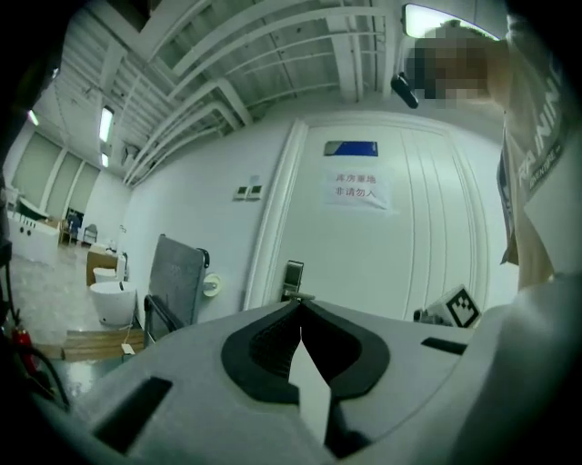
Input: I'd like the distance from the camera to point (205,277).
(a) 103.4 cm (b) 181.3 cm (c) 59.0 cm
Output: (c) 59.0 cm
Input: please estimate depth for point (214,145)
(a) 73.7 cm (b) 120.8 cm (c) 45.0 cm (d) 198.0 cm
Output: (b) 120.8 cm
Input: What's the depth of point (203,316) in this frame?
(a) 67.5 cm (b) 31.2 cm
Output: (a) 67.5 cm
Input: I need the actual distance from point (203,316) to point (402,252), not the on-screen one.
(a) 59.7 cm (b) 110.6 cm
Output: (b) 110.6 cm
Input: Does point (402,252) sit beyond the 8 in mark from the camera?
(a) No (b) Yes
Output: (b) Yes
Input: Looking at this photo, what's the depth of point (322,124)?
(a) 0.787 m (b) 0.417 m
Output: (a) 0.787 m
